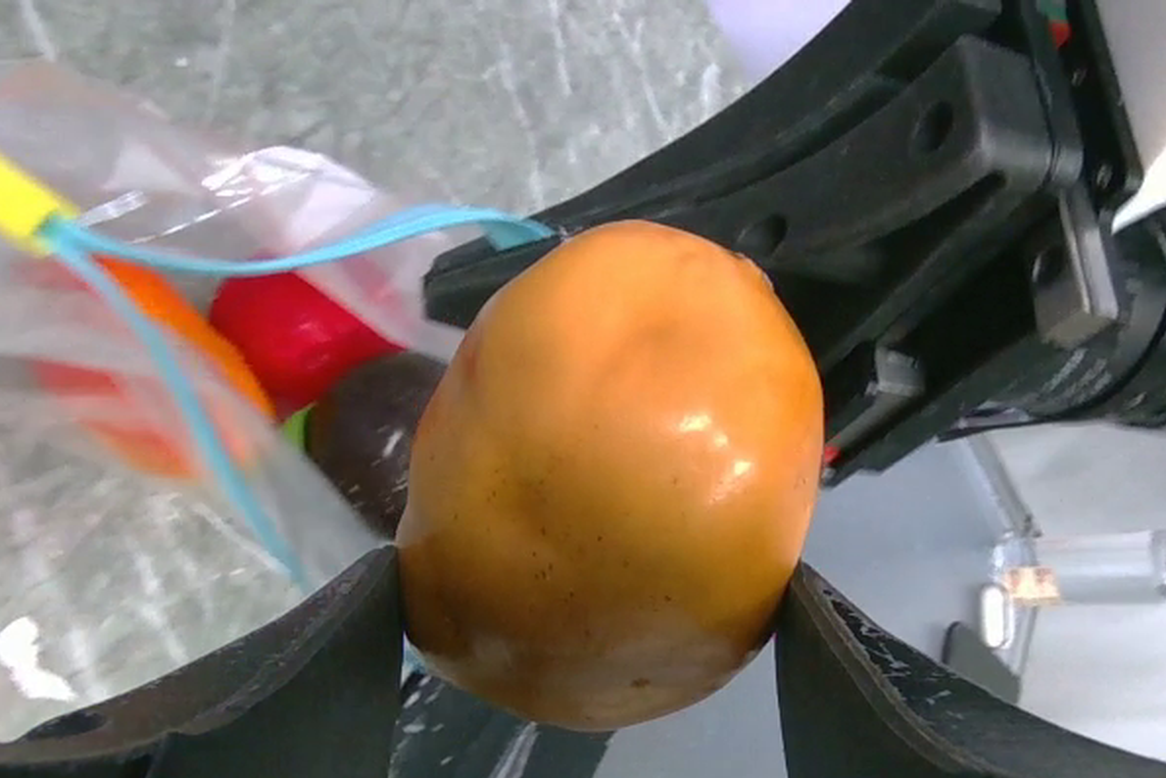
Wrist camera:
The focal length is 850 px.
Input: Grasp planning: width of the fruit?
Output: The fruit is roughly 6.1 centimetres across.
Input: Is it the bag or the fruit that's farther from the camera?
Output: Of the bag and the fruit, the more distant from the viewpoint is the bag.
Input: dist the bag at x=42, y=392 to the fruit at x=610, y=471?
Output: The vector from the bag to the fruit has a length of 28.2 centimetres.
